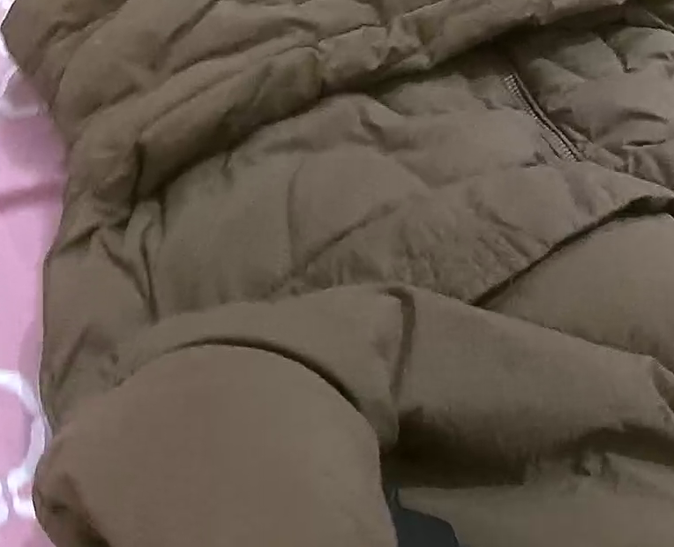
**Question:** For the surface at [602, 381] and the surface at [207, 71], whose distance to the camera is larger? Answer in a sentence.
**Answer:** In this photo, of the surface at [602, 381] and the surface at [207, 71], the more distant one is the surface at [207, 71].

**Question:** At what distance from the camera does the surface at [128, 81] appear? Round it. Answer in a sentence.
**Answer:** Seen from the camera, the surface at [128, 81] lies at a depth of 24cm.

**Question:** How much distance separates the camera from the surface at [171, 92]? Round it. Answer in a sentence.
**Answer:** The camera sees the surface at [171, 92] at a depth of 23cm.

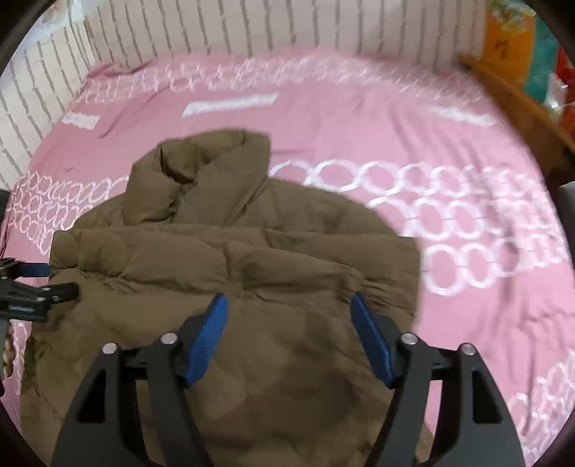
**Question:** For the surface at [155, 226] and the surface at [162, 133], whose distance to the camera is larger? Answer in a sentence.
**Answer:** In this photo, of the surface at [155, 226] and the surface at [162, 133], the more distant one is the surface at [162, 133].

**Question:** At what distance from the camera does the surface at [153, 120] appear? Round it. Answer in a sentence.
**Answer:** Seen from the camera, the surface at [153, 120] lies at a depth of 42cm.

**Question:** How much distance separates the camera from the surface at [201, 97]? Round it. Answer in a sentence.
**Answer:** The camera sees the surface at [201, 97] at a depth of 46cm.

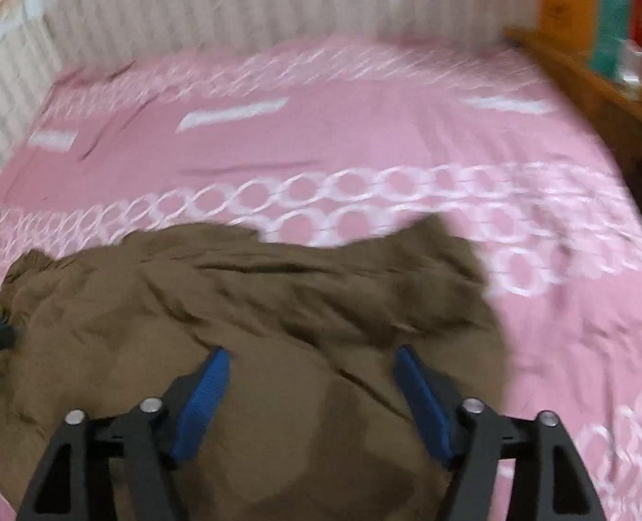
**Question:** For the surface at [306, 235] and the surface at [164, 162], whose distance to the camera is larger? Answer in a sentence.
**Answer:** In this photo, of the surface at [306, 235] and the surface at [164, 162], the more distant one is the surface at [164, 162].

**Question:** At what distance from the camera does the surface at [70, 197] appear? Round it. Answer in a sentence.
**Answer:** Seen from the camera, the surface at [70, 197] lies at a depth of 40cm.

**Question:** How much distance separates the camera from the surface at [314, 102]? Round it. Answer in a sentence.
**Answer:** The camera sees the surface at [314, 102] at a depth of 47cm.

